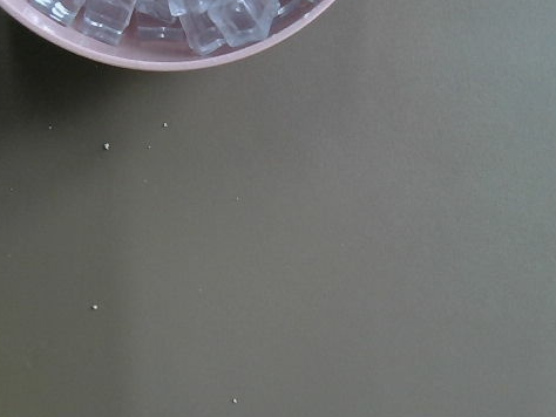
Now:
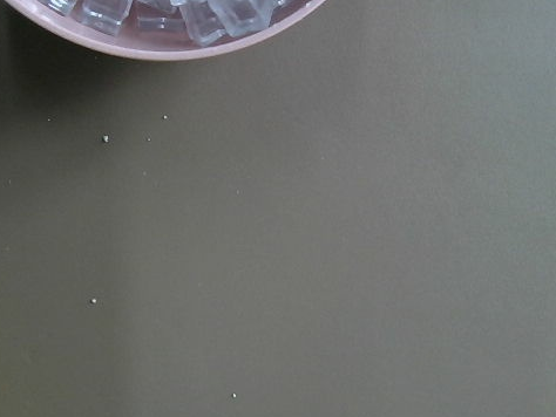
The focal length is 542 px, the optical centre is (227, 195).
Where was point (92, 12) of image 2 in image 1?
[93, 22]
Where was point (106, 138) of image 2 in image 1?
[106, 146]
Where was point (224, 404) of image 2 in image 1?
[225, 410]
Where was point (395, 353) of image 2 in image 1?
[395, 358]
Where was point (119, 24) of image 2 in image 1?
[119, 33]
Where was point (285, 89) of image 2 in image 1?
[284, 97]
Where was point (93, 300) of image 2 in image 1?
[94, 306]
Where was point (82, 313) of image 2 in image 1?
[83, 319]
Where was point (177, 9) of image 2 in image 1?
[177, 20]
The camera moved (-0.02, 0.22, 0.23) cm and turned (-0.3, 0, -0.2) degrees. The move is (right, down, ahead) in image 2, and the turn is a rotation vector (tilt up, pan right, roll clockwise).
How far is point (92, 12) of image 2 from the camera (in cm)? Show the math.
Match in image 1: (93, 22)
Lens distortion: small
With the camera's turn undone = (93, 22) rotated by (0.3, 0, 0.2) degrees = (93, 18)
Parallax in y = 18 - 12 = 6 px, too small to triangulate
Depth by eye ~ 25.4 cm
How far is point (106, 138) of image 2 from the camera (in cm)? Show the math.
Match in image 1: (106, 146)
Lens distortion: small
With the camera's turn undone = (106, 146) rotated by (0.3, 0, 0.2) degrees = (106, 143)
Parallax in y = 143 - 138 = 5 px, too small to triangulate
Depth by eye ~ 32.1 cm
